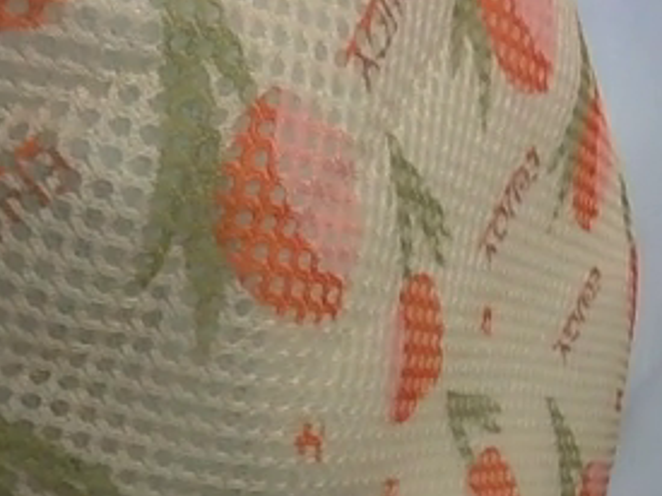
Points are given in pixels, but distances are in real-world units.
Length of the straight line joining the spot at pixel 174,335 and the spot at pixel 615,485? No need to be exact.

283 millimeters

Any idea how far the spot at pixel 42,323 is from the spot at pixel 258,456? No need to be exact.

33 millimeters

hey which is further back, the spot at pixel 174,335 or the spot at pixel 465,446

the spot at pixel 465,446

